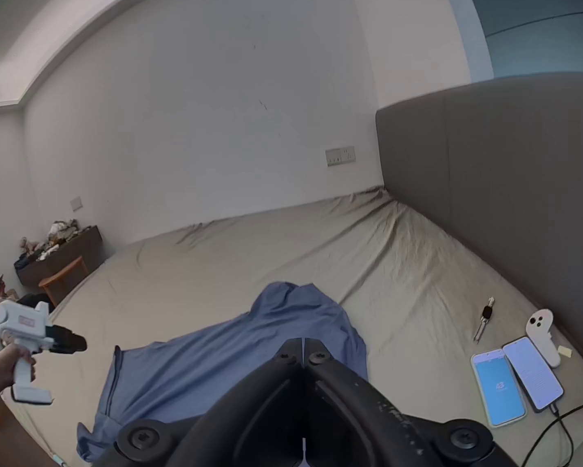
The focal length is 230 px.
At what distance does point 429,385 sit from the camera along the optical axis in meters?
0.28

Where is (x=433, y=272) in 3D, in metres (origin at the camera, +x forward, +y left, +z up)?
(0.546, -0.384, -0.104)

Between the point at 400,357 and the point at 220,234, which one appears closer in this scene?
the point at 400,357

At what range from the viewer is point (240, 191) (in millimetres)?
1424

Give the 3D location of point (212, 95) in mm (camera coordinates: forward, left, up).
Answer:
(1195, 486, 828)

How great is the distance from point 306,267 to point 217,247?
1.706 feet

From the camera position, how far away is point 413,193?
3.023ft

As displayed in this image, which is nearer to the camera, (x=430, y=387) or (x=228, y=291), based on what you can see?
(x=430, y=387)

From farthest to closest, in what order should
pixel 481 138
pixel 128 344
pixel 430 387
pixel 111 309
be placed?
pixel 111 309, pixel 128 344, pixel 481 138, pixel 430 387

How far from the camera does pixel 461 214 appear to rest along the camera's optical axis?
0.59 meters

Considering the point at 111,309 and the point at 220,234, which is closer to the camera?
the point at 111,309

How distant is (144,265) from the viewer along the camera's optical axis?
1.06m

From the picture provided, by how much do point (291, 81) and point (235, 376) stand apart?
55.21 inches

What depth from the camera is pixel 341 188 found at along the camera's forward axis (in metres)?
1.40

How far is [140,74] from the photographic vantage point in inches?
43.53

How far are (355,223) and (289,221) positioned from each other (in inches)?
13.66

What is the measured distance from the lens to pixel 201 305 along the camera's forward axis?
65.6cm

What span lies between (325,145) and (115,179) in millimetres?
1526

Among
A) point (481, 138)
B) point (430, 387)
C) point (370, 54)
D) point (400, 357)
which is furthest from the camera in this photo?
point (370, 54)

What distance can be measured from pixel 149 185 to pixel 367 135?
58.14 inches

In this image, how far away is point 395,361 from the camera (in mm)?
350

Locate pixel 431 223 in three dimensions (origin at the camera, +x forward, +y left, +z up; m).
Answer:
(0.804, -0.550, 0.043)

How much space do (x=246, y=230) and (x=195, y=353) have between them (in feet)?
2.54
